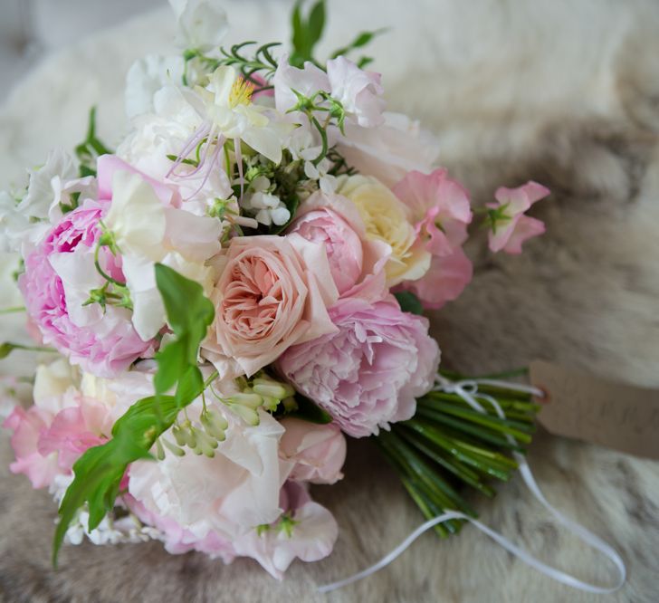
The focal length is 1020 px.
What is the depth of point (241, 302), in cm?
61.5
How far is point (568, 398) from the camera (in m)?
0.78
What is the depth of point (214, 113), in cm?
59.4
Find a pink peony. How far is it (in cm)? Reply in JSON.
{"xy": [69, 293], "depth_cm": 59.2}
